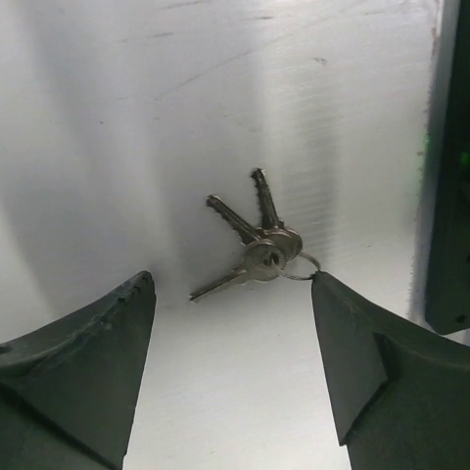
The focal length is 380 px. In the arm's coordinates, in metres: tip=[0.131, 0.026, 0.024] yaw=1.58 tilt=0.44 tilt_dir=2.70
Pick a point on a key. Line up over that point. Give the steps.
Key: at (261, 257)
Going straight down, the gripper lands at: (230, 271)
Offset right in the image ≈ 0.012 m
Offset up in the image ≈ 0.006 m
Image right, in the arm's axes = (cos(yaw), sin(yaw)) = (cos(1.58), sin(1.58)) = (-0.009, 1.000)
Image up, in the arm's axes = (-sin(yaw), cos(yaw)) = (-1.000, -0.009)
Move = offset right · image right + offset up · image up = 0.012 · (-0.009, 1.000) + 0.006 · (-1.000, -0.009) = (-0.006, 0.012) m
New position = tip + move = (0.131, 0.026) + (-0.006, 0.012) = (0.125, 0.038) m
Length of the move = √((-0.006)² + 0.012²) = 0.013 m
Already lined up (within 0.02 m)? 0.013 < 0.02, so yes
